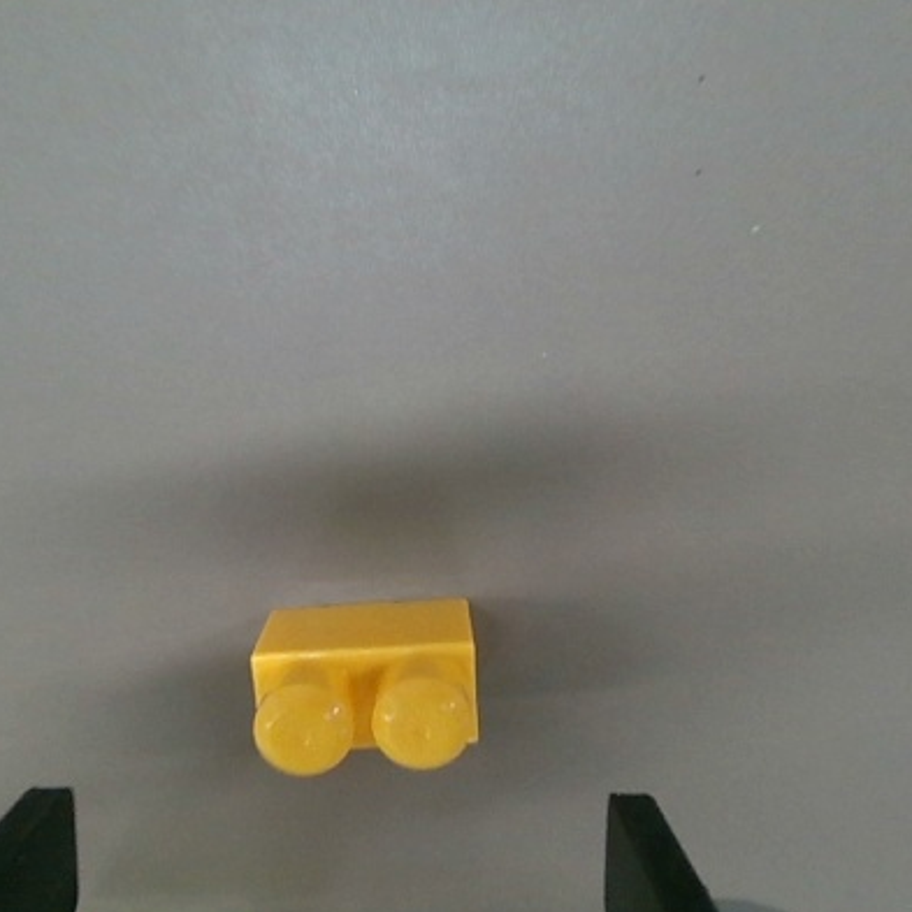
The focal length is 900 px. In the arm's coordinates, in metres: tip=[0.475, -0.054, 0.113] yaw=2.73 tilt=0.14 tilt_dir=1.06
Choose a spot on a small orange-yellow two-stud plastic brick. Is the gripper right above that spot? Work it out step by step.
Small orange-yellow two-stud plastic brick: pixel (351, 676)
Where the gripper would land: (373, 581)
Error right in the picture ≈ -0.005 m
Error up in the picture ≈ -0.015 m
Picture right, in the arm's axes = (cos(yaw), sin(yaw)) = (cos(2.73), sin(2.73)) = (-0.916, 0.400)
Picture up, in the arm's axes = (-sin(yaw), cos(yaw)) = (-0.400, -0.916)
Move = error right * picture right + error up * picture up = -0.005 * (-0.916, 0.400) + (-0.015) * (-0.400, -0.916) = (0.011, 0.012) m
Goal = tip + move = (0.475, -0.054) + (0.011, 0.012) = (0.486, -0.042) m
Length of the move = sqrt(0.011^2 + 0.012^2) = 0.016 m
Lined up (within 0.02 m)? 0.016 < 0.02, so yes
